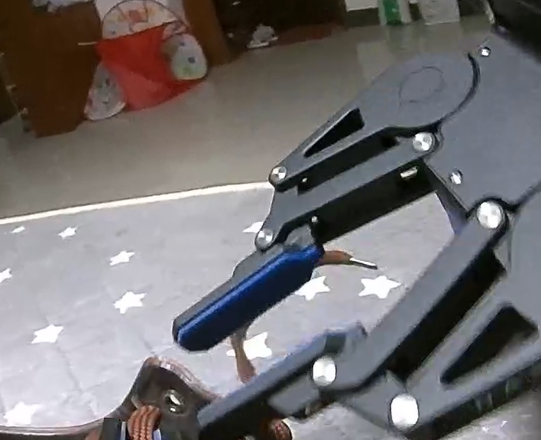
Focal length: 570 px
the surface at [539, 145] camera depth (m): 0.142
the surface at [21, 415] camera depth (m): 0.303
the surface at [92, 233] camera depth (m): 0.520
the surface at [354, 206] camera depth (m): 0.188
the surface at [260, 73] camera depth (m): 3.820
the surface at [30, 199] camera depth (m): 2.723
